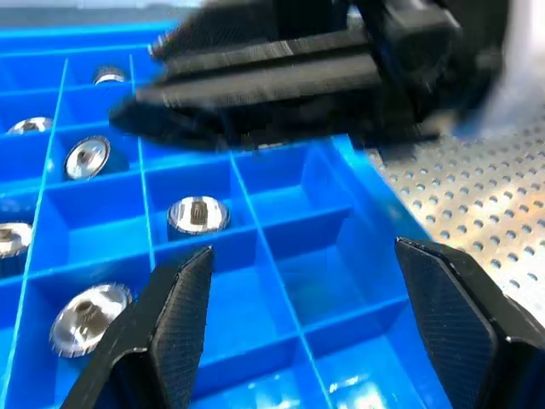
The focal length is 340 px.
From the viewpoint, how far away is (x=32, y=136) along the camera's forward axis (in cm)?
22.7

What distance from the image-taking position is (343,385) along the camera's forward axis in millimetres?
155

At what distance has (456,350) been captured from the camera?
72 mm

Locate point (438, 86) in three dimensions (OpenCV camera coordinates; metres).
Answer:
(0.046, -0.033, 0.092)

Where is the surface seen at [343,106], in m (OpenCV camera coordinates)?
(0.020, -0.029, 0.095)

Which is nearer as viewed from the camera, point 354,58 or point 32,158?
point 354,58

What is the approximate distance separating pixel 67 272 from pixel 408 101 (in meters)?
0.154

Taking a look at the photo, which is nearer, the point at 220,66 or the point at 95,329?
the point at 220,66

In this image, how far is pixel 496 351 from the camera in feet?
0.202

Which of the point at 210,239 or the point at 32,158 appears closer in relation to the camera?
the point at 210,239

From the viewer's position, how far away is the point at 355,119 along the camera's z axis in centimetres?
9.9

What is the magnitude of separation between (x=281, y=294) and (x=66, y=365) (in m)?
0.100

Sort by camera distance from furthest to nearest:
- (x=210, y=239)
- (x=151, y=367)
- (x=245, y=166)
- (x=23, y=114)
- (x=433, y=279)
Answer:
1. (x=23, y=114)
2. (x=245, y=166)
3. (x=210, y=239)
4. (x=433, y=279)
5. (x=151, y=367)

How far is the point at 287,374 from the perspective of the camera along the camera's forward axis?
15.4cm

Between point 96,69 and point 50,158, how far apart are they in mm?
146

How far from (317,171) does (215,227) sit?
78 mm

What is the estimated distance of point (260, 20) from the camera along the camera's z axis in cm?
11.1

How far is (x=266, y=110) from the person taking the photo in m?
0.094

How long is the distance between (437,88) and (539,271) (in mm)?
188

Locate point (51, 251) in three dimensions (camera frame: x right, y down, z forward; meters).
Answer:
(-0.113, 0.023, 0.171)

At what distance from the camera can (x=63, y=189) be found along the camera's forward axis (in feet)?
0.609

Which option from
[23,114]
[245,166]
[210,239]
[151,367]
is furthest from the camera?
[23,114]

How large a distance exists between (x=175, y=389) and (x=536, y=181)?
0.320 meters
